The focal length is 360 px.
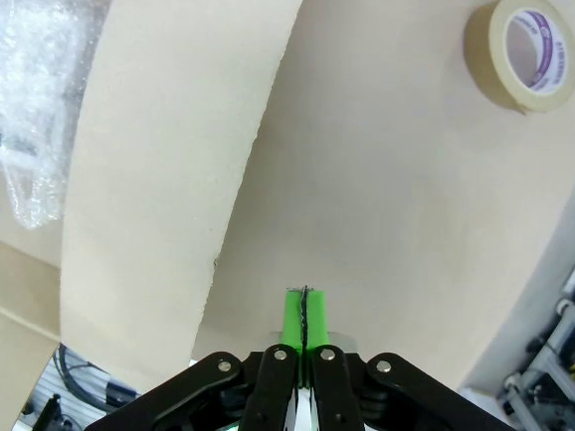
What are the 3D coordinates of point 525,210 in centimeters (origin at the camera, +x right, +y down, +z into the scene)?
(23.6, -0.7, 30.6)

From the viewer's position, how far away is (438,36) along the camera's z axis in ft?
0.896

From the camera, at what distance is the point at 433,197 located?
12.20 inches

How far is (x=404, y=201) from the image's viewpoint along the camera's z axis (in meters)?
0.313

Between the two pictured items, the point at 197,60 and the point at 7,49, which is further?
the point at 7,49

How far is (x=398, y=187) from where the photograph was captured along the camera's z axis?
31.0 cm

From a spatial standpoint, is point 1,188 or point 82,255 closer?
point 82,255

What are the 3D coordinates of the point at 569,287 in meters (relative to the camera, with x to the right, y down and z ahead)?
(0.326, 0.080, 0.323)

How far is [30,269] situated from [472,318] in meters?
0.500

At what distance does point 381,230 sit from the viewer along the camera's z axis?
321 millimetres

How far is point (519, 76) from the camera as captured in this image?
0.274 metres

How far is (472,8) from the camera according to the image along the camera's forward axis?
262mm

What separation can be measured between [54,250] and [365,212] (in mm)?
335

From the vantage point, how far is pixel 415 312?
1.113 ft

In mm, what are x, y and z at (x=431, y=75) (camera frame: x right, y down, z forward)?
(125, -121, 283)

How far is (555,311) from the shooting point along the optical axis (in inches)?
13.03

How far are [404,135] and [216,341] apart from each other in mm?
274

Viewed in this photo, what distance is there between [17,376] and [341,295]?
1.100ft

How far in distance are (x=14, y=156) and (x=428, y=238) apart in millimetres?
444

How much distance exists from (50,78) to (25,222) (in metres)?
0.166
